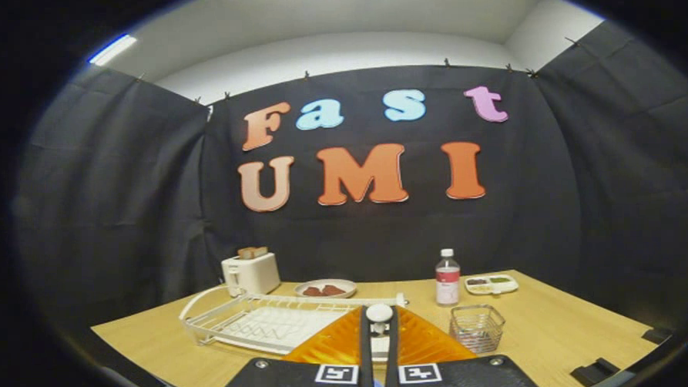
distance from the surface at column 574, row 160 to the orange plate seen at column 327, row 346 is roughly 124.3 centimetres
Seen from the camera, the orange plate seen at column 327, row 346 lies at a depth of 8.9 centimetres.
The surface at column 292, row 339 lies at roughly 43.2 centimetres from the camera.
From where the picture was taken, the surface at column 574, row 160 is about 75.9 centimetres away.
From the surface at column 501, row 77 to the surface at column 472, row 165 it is 58.0 centimetres.
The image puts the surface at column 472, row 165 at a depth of 89.2 centimetres.
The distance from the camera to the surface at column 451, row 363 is 6.1 centimetres.
